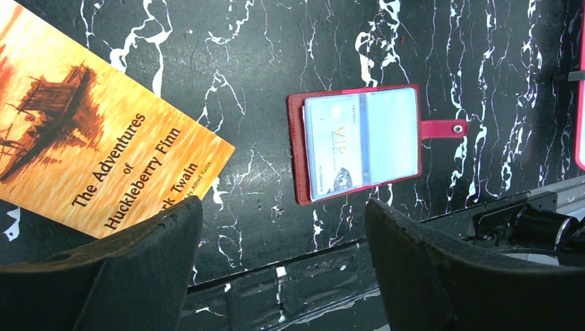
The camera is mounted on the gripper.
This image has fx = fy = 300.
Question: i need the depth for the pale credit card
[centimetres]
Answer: approx. 27.8 centimeters

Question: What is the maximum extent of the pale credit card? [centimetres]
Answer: approx. 9.1 centimeters

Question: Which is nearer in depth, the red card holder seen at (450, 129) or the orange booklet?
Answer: the orange booklet

